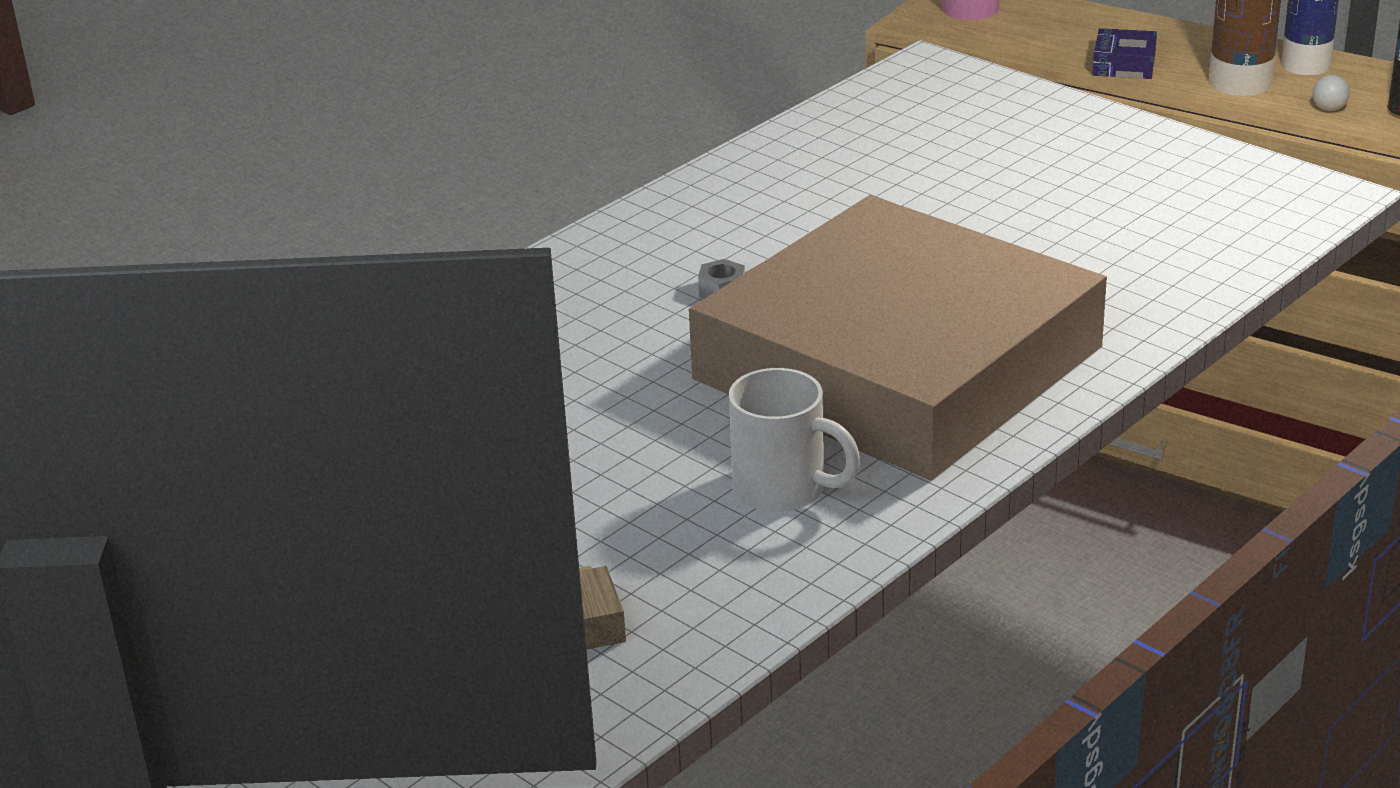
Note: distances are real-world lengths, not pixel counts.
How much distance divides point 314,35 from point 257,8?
0.20 metres

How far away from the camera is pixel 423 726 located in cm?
126.7

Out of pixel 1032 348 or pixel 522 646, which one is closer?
pixel 522 646

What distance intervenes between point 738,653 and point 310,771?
1.143 feet

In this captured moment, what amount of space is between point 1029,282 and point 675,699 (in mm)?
513

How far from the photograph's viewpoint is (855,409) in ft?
5.58

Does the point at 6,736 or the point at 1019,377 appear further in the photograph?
the point at 1019,377

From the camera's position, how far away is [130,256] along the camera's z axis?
3.62 m

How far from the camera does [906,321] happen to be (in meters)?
1.75

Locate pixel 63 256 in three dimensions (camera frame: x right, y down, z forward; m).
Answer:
(-1.045, -0.226, 3.626)

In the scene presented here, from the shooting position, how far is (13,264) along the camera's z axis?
361.0cm

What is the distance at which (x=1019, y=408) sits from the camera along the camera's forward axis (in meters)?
1.75

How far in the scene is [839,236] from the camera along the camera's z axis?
6.133 ft

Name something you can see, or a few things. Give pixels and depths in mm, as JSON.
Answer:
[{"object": "mug", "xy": [782, 440], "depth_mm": 1623}, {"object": "nut", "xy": [717, 275], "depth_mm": 1941}]

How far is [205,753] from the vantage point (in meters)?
1.28

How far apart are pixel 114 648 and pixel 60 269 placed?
0.724 ft

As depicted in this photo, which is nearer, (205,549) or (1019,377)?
(205,549)

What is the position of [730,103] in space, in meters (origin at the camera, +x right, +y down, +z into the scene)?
(0.055, -0.527, 4.007)
